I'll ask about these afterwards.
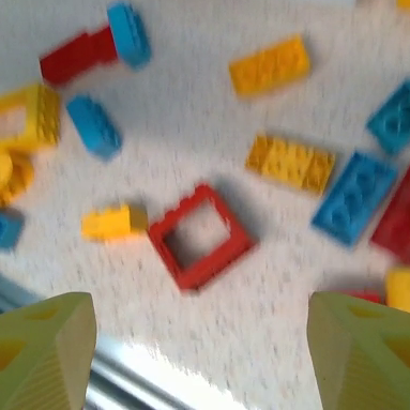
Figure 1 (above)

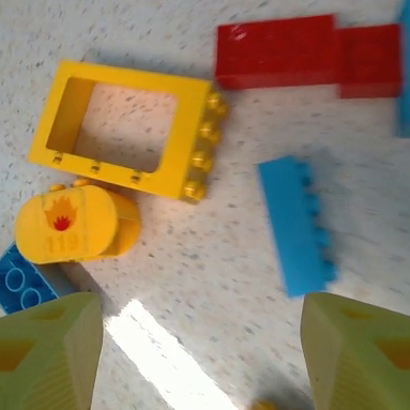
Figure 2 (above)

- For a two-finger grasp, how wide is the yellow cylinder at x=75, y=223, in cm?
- 3.9 cm
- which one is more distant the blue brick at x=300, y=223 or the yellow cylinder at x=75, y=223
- the yellow cylinder
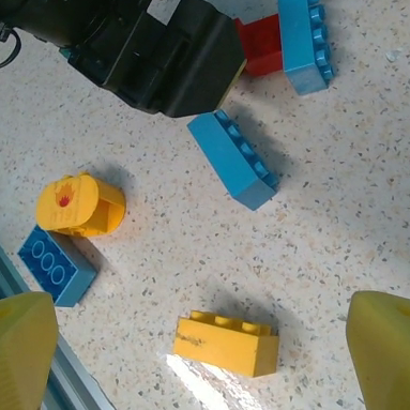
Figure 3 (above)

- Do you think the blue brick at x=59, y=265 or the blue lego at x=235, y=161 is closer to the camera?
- the blue lego
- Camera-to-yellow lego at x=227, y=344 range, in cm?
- 21.2 cm
